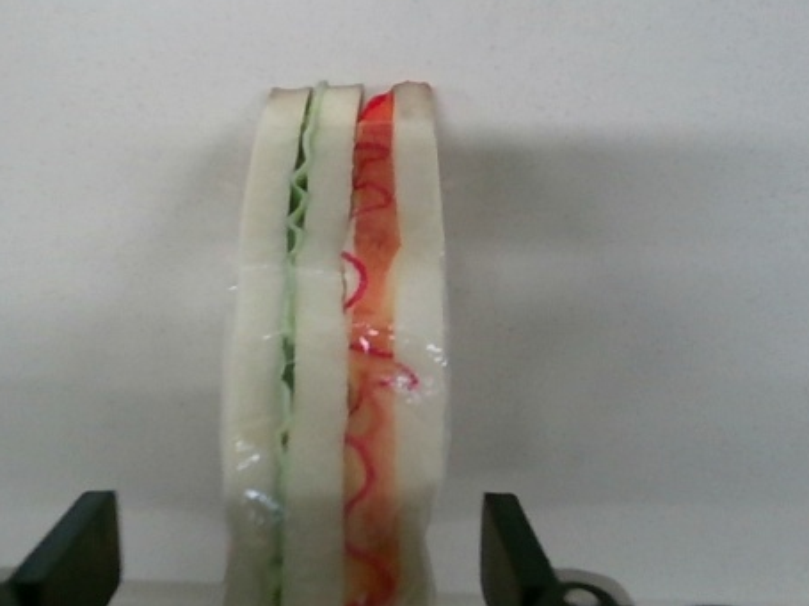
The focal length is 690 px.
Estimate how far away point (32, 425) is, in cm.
23.5
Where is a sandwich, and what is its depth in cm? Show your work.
Pixel: (336, 384)
Opposite edges: (223, 392), (449, 395)
Size in the image = √((449 - 223)² + (395 - 392)²) = 226 px
Real size ≈ 4.8 cm
Distance = focal length · real size / size in the image = 690 · 4.8 / 226 = 14.7 cm
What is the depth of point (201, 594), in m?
0.261
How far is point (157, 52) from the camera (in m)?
0.195
